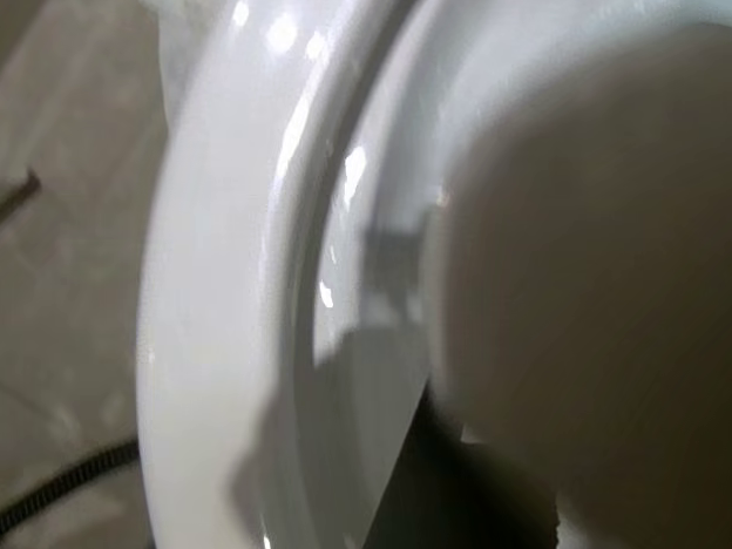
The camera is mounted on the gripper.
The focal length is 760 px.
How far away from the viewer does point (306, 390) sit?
0.306 m
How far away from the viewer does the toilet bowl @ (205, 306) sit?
0.263 m
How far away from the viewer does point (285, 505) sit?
0.273 m
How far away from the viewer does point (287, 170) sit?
0.256 m
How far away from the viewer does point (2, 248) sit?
0.742 m
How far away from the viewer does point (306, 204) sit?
0.270 m
